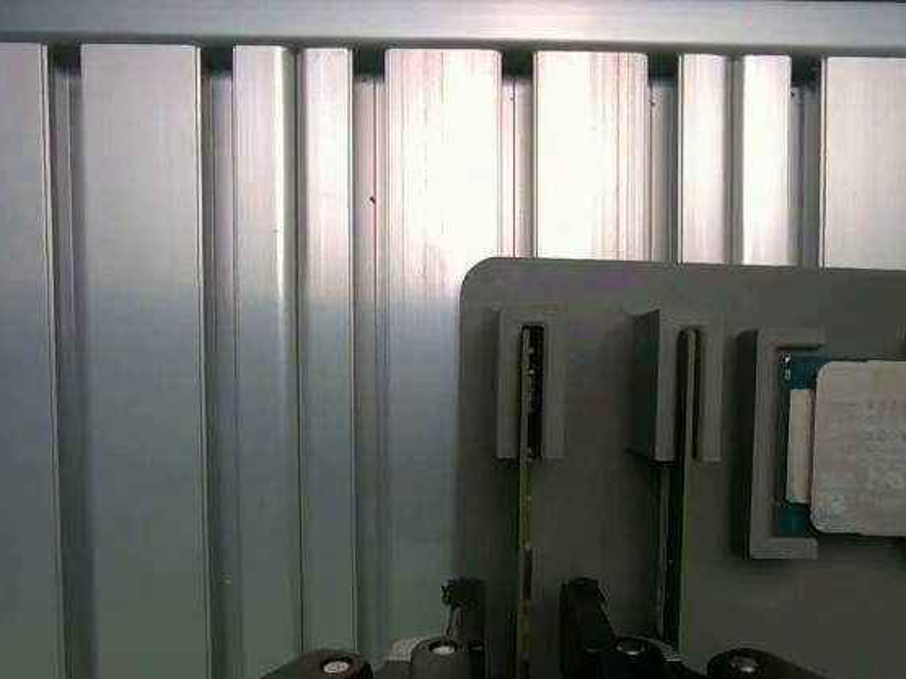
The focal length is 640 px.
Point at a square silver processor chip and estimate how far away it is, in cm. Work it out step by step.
Position in the image: (895, 422)
Edges: (890, 534), (897, 361)
Span in pixels = sqrt((897 - 890)**2 + (534 - 361)**2) = 173 px
Real span ~ 4.3 cm
Distance = focal length * real span / span in pixels = 640 * 4.3 / 173 = 15.9 cm
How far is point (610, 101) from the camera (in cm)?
17.3
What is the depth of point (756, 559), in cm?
17.0
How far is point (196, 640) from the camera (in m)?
0.172
